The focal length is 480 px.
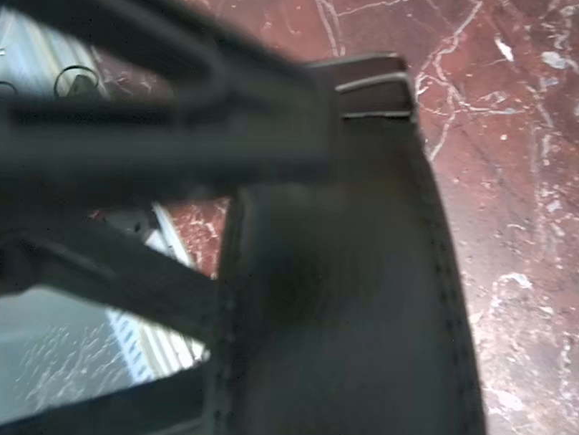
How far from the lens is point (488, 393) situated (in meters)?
0.283

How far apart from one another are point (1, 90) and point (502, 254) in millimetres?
269

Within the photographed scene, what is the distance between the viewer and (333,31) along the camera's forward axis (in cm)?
33.4

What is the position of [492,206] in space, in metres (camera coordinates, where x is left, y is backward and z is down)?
(-0.119, -0.270, -0.006)

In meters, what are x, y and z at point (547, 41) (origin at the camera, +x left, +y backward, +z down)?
(-0.143, -0.241, -0.090)

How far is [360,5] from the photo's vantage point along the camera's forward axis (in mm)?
318

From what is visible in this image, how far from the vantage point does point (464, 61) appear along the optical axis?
0.273 metres

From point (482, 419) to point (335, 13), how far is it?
1.034 feet

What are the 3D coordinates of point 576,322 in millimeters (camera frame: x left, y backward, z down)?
(-152, -247, 51)

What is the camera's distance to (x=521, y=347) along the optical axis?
267 millimetres

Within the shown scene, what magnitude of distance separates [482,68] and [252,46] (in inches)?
9.76

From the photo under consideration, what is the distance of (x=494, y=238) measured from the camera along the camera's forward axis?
271mm

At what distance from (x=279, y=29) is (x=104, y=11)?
32.9cm

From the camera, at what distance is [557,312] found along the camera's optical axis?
252 mm

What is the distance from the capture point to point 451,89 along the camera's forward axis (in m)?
0.280

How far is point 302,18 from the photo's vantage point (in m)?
0.352
